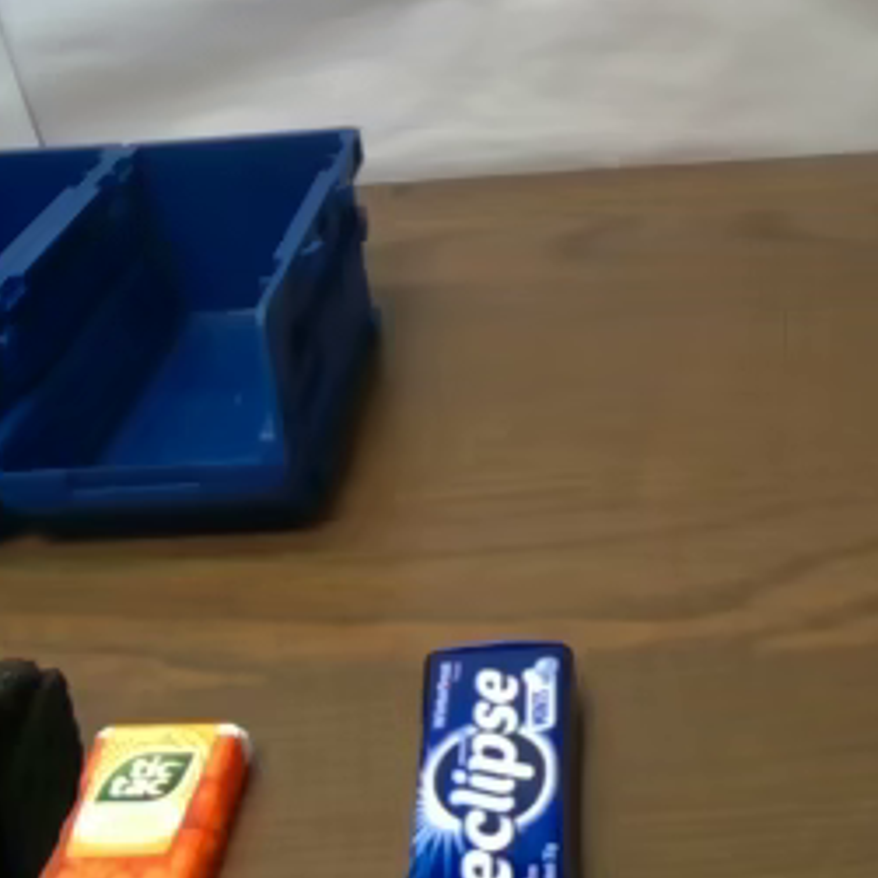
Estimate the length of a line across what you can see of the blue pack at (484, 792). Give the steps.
True size ≈ 3.6 cm
Opposite edges: (418, 792), (575, 792)
Size in the image = 575 - 418 = 157 px
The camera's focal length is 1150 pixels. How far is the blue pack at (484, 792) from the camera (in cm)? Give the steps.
Depth = focal length * true size / size in the image = 1150 * 3.6 / 157 = 26.4 cm
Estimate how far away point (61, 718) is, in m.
0.096
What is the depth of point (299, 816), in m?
0.282
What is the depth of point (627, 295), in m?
0.500
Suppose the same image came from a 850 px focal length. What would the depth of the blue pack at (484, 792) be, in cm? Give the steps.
Depth = focal length * true size / size in the image = 850 * 3.6 / 157 = 19.5 cm
